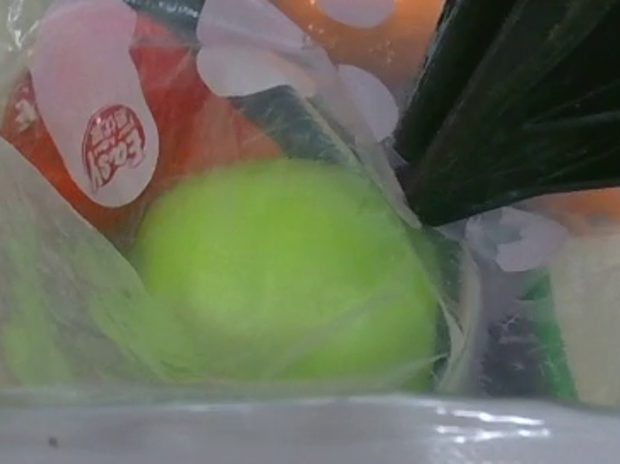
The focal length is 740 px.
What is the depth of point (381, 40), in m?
0.208
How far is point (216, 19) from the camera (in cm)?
17.9
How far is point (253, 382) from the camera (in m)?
0.164
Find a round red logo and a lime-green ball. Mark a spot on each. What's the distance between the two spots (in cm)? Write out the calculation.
Round red logo: pixel (115, 137), depth ≈ 16.8 cm
Lime-green ball: pixel (275, 251), depth ≈ 16.7 cm
Gap across the image ≈ 4.5 cm
Depth gap = 16.8 - 16.7 = 0.1 cm
Total distance = sqrt(gap across the image^2 + depth gap^2) = sqrt(4.5^2 + 0.1^2) = 4.5 cm
